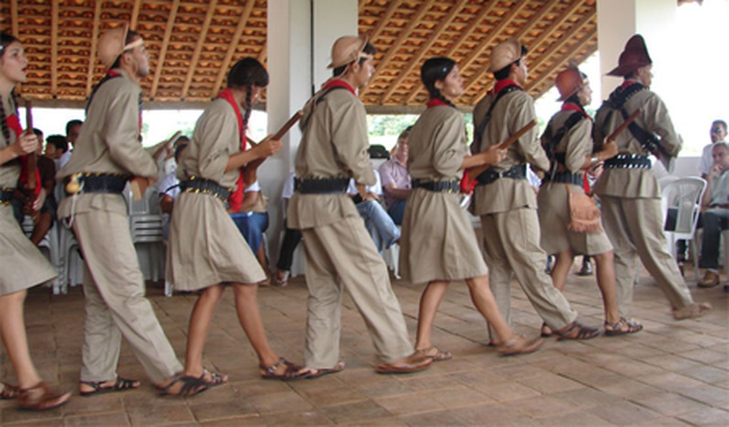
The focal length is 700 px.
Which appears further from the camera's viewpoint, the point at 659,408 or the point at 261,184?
the point at 261,184

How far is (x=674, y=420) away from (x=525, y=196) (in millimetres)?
1474

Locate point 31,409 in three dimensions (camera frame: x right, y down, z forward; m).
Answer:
(-1.38, 0.81, 2.90)

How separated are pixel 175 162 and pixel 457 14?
732 centimetres

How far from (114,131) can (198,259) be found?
2.18 ft

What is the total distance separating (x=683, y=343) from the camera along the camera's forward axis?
13.1 feet

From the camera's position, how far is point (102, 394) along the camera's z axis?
10.3 ft

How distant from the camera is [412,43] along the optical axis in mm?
13273

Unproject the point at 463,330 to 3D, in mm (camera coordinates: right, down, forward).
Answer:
(625, 742, 4441)

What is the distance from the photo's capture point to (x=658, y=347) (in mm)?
3904

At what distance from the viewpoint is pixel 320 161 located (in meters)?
3.34

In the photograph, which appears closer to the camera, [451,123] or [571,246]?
[451,123]

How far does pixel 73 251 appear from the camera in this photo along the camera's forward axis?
251 inches

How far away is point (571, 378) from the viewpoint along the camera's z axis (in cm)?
330

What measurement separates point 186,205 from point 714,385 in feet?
8.27

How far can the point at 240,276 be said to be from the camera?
3189mm

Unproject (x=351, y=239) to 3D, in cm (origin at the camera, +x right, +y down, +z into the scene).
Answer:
(-6, 12, 332)

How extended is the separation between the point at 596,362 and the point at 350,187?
10.4 feet

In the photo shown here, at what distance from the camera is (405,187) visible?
23.0 feet

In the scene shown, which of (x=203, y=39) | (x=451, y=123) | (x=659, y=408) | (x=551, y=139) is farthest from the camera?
(x=203, y=39)

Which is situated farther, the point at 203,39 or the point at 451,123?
the point at 203,39

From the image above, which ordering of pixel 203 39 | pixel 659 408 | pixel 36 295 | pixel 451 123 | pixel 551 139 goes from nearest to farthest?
pixel 659 408 → pixel 451 123 → pixel 551 139 → pixel 36 295 → pixel 203 39

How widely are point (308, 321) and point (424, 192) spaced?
89cm
